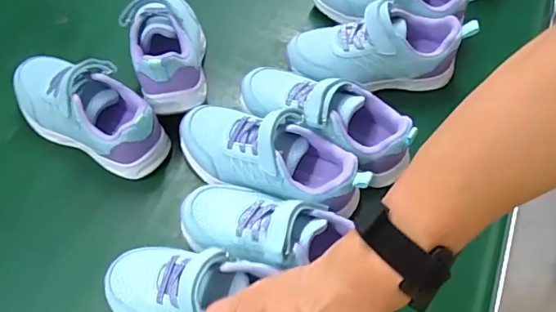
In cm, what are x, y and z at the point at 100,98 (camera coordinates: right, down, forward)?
(-17.7, -5.8, 48.1)

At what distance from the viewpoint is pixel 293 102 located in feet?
1.562

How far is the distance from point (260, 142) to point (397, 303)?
0.194 meters

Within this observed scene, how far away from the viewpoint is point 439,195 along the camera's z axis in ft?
0.889

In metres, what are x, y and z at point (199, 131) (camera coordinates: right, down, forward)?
(-0.077, -0.025, 0.475)

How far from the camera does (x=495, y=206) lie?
270mm

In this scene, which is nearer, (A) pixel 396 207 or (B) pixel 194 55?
(A) pixel 396 207

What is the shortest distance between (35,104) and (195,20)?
0.204 m

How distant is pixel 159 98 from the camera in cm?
48.8

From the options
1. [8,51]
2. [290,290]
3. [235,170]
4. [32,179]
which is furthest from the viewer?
[8,51]

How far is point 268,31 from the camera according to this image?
60.2cm

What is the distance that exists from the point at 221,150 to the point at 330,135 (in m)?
0.104

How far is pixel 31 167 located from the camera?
1.655 ft

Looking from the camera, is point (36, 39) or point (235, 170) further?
point (36, 39)

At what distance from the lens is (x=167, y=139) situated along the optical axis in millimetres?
500

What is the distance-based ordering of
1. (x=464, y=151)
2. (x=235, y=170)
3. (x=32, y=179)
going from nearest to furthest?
(x=464, y=151), (x=235, y=170), (x=32, y=179)

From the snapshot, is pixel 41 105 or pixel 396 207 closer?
pixel 396 207

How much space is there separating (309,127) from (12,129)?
0.328 m

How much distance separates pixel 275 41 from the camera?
59.5cm

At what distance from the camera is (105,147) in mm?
458

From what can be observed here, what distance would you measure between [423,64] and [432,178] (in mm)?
273

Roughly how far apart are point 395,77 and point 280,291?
0.303 m

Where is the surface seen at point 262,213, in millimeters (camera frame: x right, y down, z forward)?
(-13, 49, 406)
